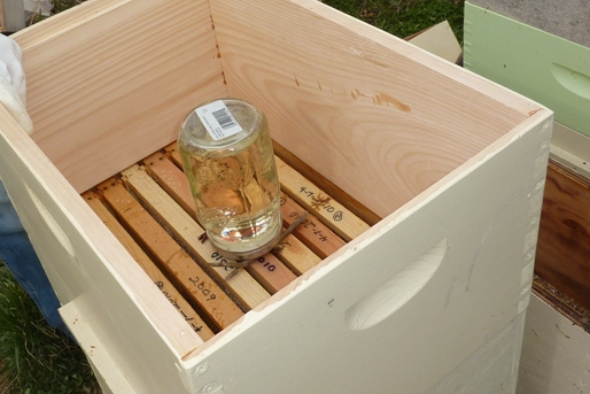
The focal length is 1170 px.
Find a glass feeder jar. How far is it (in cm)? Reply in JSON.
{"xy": [232, 176], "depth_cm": 125.6}
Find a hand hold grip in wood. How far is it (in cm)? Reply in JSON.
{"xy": [396, 290], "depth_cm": 101.4}
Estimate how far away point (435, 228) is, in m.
0.991
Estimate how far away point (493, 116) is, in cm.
105.6
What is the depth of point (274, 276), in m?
1.259
